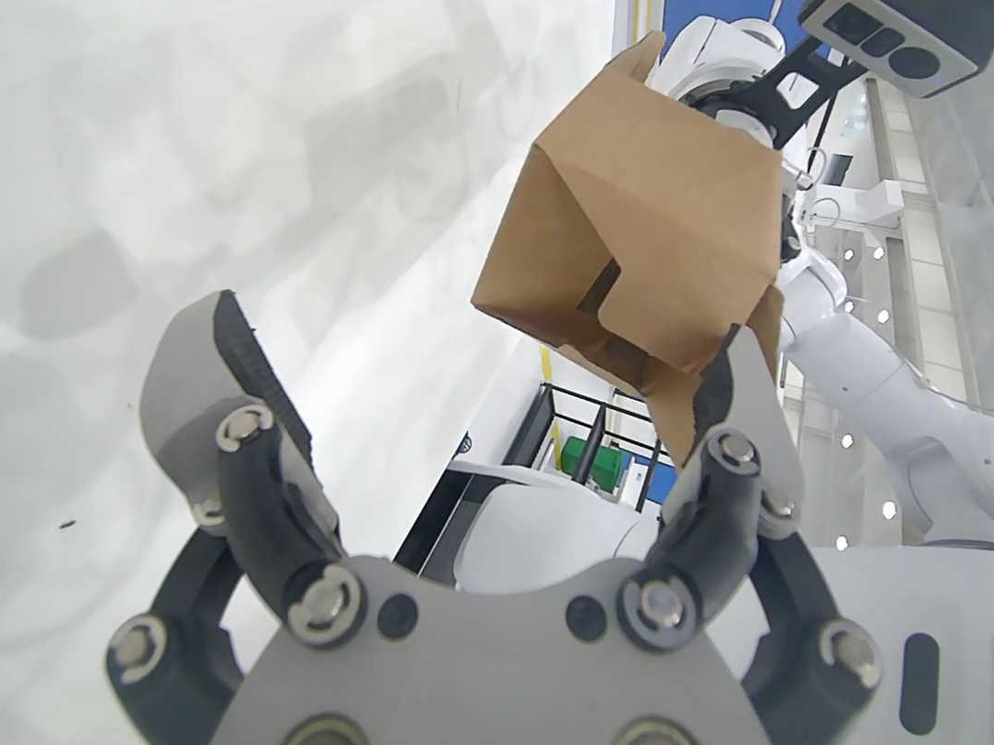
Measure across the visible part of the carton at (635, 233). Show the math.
Physical span: about 9.8 cm
Endpoints: (537, 139), (775, 368)
Span in pixels = sqrt((775 - 537)^2 + (368 - 139)^2) = 330 px
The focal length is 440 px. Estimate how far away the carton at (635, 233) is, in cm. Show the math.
Depth = focal length * physical span / span in pixels = 440 * 9.8 / 330 = 13.1 cm
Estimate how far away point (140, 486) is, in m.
0.158
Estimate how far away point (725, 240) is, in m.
0.124
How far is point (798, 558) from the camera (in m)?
0.076
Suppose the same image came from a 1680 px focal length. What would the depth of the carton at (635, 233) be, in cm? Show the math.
Depth = focal length * physical span / span in pixels = 1680 * 9.8 / 330 = 49.9 cm
